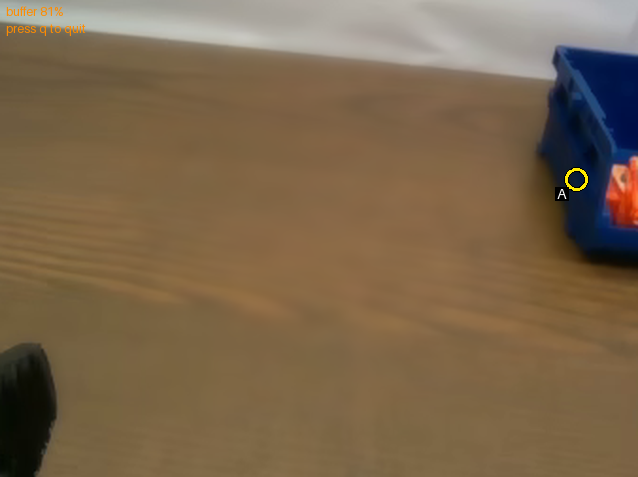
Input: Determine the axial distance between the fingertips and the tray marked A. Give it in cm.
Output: 28.5 cm
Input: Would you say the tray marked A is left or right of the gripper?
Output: right
